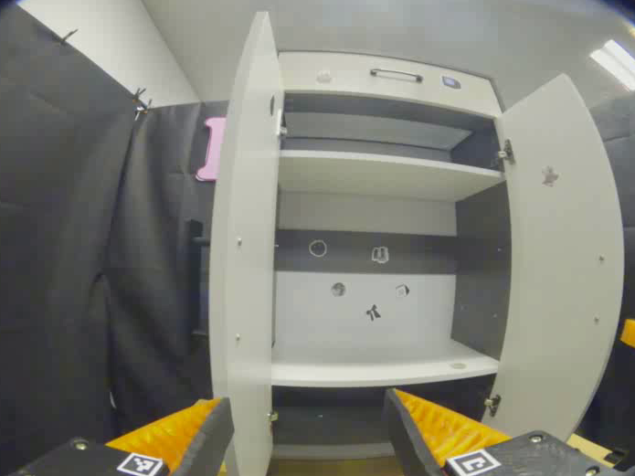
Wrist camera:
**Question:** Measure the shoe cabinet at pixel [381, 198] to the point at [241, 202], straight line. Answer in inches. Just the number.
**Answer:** 23.1

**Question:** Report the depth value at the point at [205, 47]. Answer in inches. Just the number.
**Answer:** 63.8

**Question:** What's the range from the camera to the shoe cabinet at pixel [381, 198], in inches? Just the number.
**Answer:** 31.0

